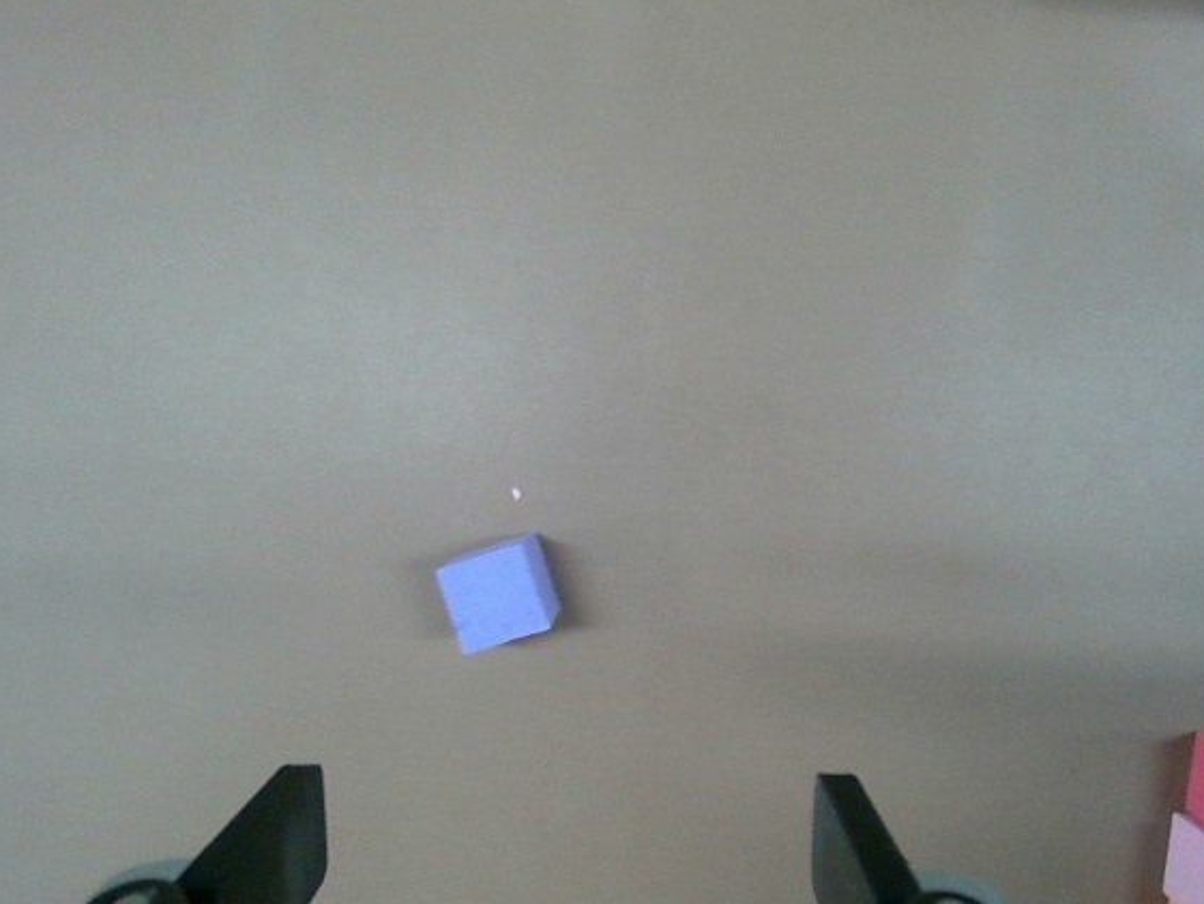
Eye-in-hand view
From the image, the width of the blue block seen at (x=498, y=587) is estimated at 6.9 cm.
